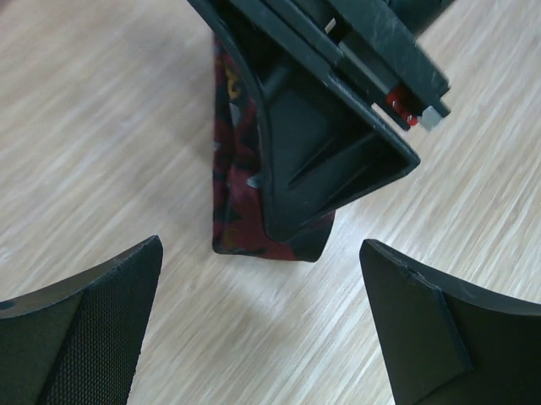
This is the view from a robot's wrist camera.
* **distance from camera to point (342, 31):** 10.9 cm.
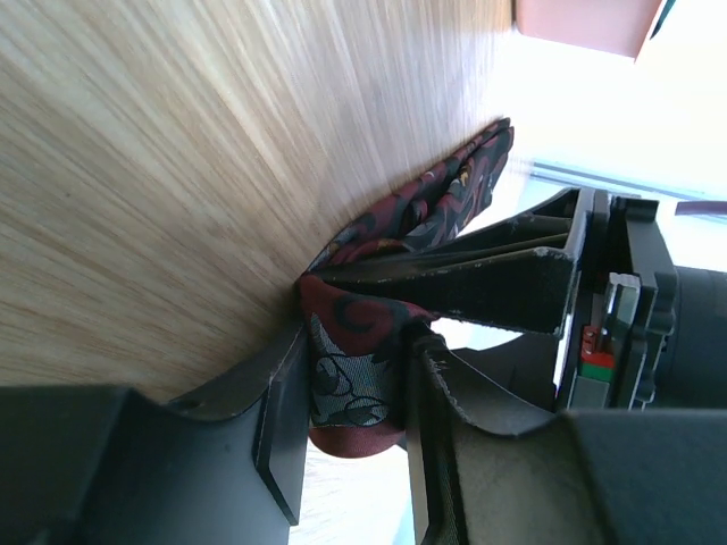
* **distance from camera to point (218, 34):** 8.5 cm.
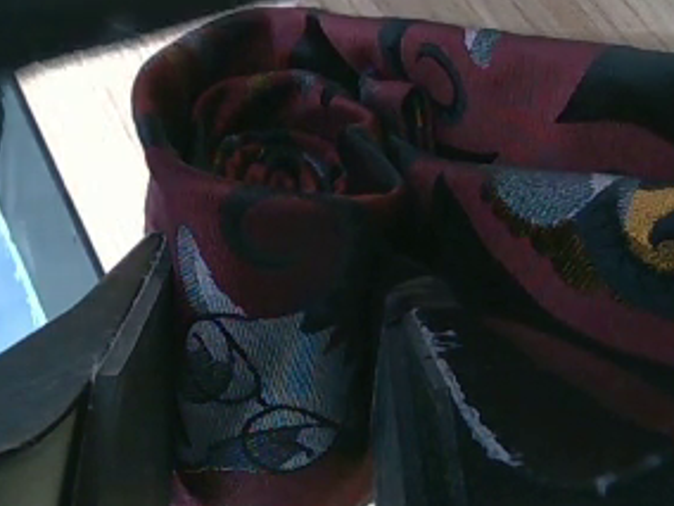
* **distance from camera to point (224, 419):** 12.4 cm.
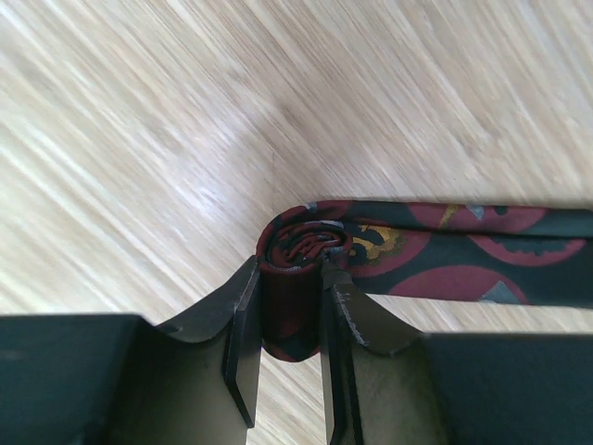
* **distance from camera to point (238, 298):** 9.6 cm.
